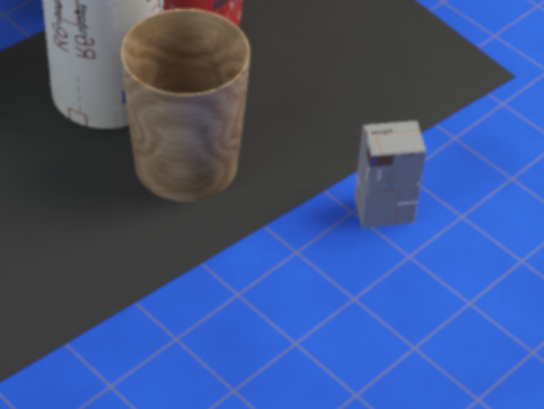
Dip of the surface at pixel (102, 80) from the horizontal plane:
90°
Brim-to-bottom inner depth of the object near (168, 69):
8.3 cm
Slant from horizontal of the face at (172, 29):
88°
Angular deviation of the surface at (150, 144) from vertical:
4°
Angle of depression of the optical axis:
48°
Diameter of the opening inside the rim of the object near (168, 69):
6.5 cm
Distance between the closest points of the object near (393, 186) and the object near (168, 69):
6.5 cm
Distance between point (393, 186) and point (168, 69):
14.4 cm
